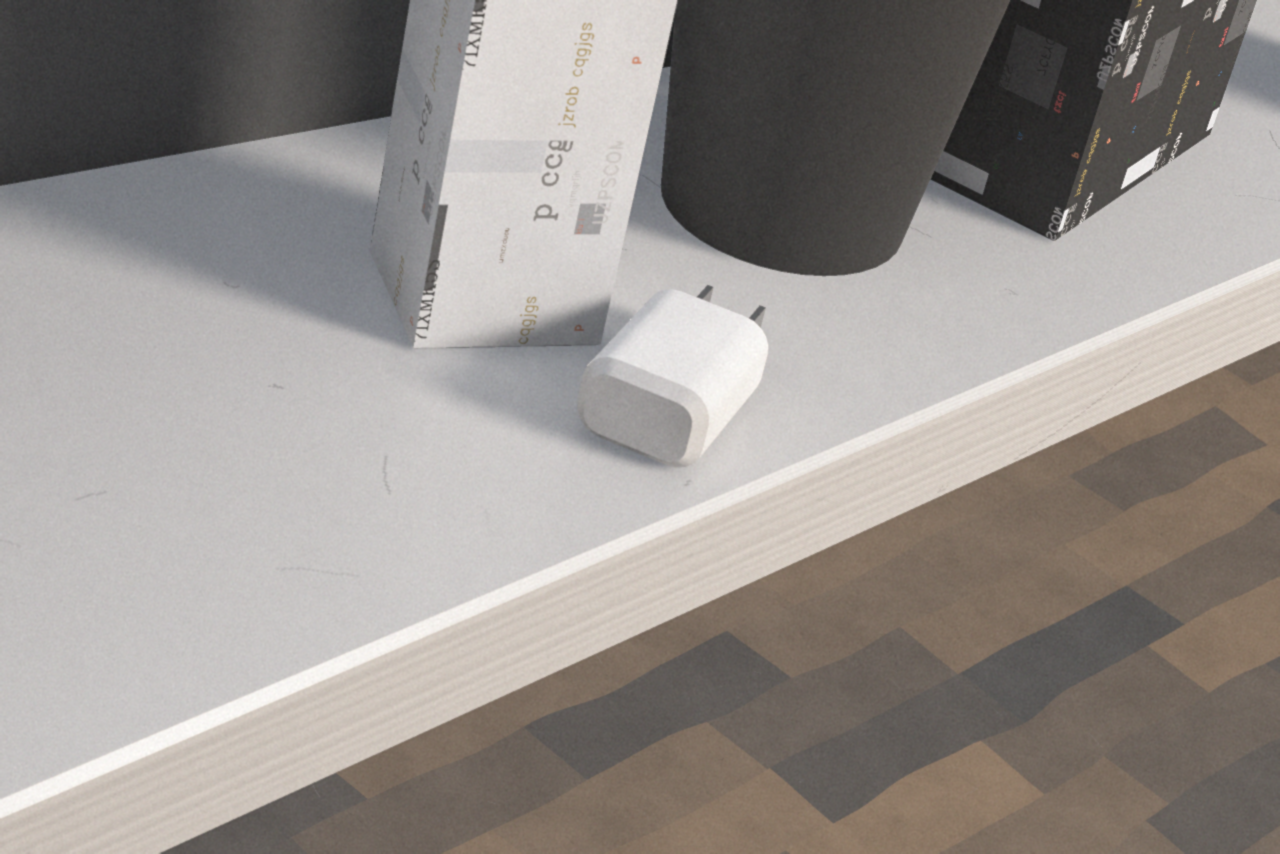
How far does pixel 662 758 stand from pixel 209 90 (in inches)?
47.26

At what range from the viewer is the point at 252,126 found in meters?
0.660

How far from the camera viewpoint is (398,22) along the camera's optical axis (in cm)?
67.0

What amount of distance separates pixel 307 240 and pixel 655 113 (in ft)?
0.396

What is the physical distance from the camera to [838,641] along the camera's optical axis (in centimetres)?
194.3

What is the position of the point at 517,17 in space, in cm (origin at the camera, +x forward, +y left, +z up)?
(56.1, 2.4, 8.2)

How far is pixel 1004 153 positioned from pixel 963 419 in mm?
93

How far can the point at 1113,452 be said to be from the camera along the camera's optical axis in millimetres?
2215

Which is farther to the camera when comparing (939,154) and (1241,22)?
(1241,22)

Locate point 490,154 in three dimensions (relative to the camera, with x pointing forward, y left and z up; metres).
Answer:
(0.578, 0.031, 0.056)

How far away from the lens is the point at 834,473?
0.605 metres

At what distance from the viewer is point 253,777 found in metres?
0.511

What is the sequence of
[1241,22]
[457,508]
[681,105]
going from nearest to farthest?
[457,508]
[681,105]
[1241,22]

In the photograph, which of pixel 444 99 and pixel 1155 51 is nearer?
pixel 444 99

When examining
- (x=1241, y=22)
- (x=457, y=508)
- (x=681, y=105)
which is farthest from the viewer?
(x=1241, y=22)

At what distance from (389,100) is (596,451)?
140 millimetres

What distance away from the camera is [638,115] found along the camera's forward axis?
0.584 m

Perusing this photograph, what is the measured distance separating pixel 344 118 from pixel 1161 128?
0.695 ft

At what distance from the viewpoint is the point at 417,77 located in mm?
593

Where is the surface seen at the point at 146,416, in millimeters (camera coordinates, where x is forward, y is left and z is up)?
(563, 99, 2)

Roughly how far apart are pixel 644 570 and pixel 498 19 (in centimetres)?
11.5

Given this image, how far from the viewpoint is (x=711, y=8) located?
0.631 m
